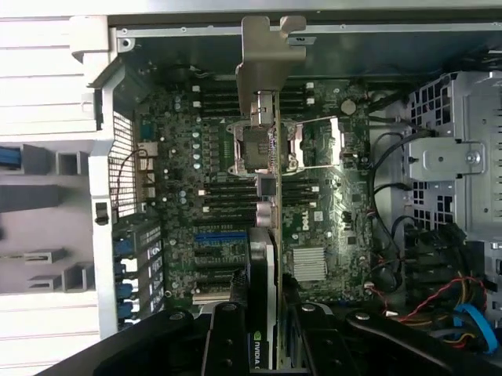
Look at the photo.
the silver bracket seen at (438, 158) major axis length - 87 mm.
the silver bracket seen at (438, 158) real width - 48 mm.
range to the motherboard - 412 mm.
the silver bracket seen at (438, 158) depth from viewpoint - 341 mm.
